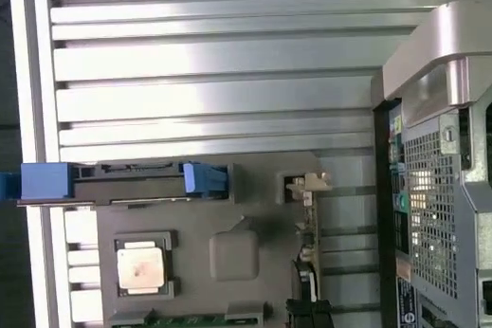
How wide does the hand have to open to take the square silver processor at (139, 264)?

4.3 cm.

